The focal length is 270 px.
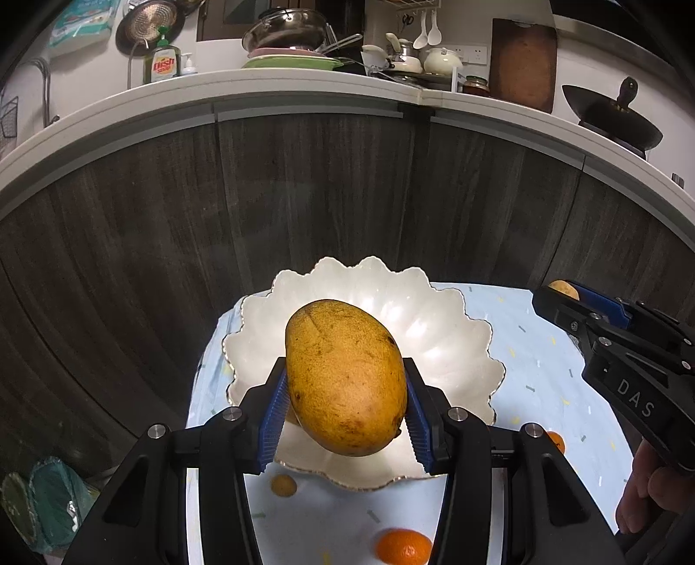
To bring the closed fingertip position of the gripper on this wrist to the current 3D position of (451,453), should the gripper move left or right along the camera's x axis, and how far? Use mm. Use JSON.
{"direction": "right", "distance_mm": 30}

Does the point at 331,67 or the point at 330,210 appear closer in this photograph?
the point at 330,210

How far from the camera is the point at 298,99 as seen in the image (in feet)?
1.091

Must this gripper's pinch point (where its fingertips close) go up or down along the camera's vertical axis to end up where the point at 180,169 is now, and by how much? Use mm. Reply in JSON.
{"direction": "up", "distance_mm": 207}

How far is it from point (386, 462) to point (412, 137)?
624 mm

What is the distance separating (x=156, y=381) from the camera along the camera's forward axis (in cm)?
41.6

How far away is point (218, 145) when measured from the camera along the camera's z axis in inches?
11.88

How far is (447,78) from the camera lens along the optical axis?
26.02 inches

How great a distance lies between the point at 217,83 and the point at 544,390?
0.589m

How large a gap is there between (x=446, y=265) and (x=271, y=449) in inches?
24.64

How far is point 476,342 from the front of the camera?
10.86 inches

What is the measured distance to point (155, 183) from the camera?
0.886 ft

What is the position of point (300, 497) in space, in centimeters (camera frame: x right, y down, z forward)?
(-3.8, 18.1, 18.6)

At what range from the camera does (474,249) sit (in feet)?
1.773

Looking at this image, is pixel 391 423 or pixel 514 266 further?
pixel 514 266

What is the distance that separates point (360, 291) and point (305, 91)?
1.044 feet

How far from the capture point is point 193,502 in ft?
0.523

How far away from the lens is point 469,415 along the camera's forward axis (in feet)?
0.238

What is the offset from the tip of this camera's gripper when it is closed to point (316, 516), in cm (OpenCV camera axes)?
(-2.4, 15.8, 4.3)

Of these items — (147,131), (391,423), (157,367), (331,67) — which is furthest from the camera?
(331,67)

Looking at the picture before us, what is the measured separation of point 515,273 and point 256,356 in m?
0.512

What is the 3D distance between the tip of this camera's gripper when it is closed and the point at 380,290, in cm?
23.7

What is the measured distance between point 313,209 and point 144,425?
611mm

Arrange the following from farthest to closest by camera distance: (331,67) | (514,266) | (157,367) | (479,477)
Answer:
(331,67) → (514,266) → (157,367) → (479,477)

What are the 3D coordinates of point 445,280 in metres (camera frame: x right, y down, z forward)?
(0.256, -0.039, 0.641)

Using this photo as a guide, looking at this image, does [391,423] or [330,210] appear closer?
[391,423]

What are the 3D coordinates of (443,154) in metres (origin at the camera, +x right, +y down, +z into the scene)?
(0.219, -0.308, 0.497)
